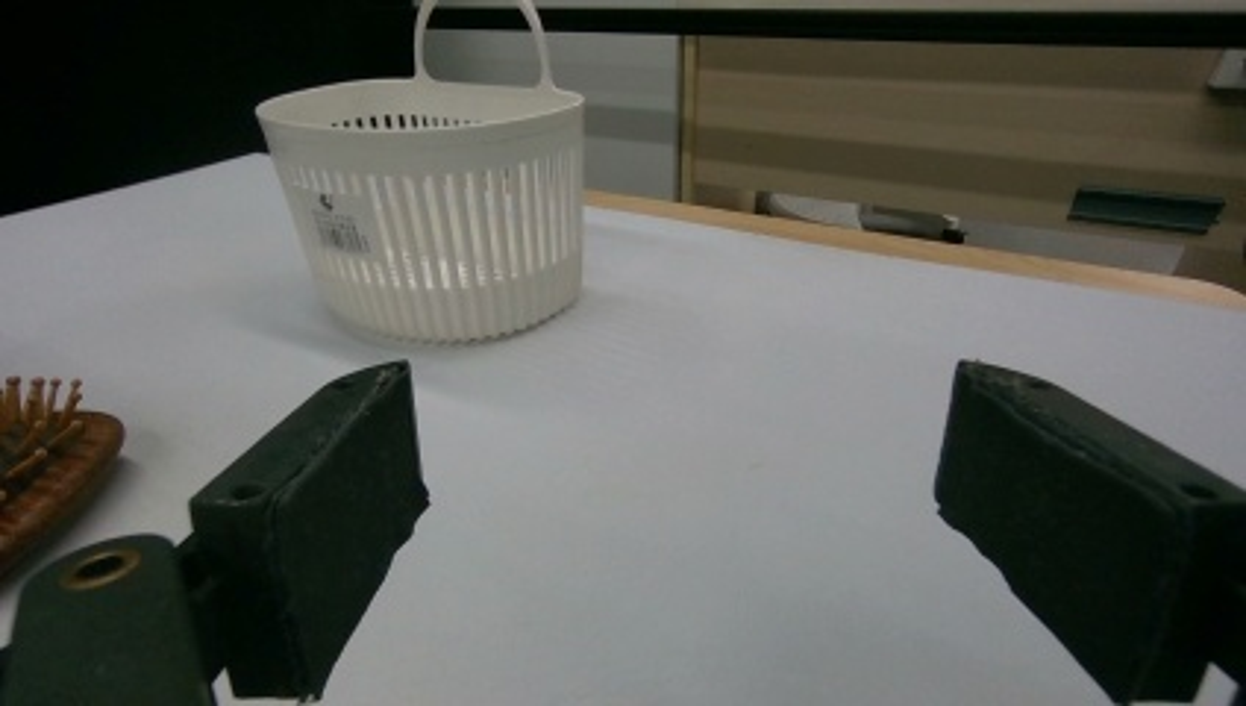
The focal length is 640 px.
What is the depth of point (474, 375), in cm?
28.0
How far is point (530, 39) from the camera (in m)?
1.52
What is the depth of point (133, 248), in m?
0.42
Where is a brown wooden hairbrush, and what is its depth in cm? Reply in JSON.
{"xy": [57, 442], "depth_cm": 21.0}
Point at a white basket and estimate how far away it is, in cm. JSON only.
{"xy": [430, 169], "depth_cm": 25.5}
